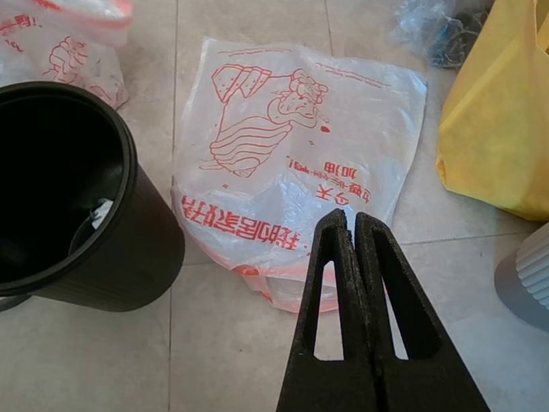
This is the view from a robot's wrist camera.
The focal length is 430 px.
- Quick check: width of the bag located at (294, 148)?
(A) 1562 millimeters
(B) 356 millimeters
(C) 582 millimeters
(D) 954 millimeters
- (B) 356 millimeters
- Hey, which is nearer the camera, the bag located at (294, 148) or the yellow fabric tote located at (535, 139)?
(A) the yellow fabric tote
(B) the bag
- (A) the yellow fabric tote
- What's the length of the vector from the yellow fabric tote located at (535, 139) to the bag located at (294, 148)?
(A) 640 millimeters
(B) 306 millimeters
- (B) 306 millimeters
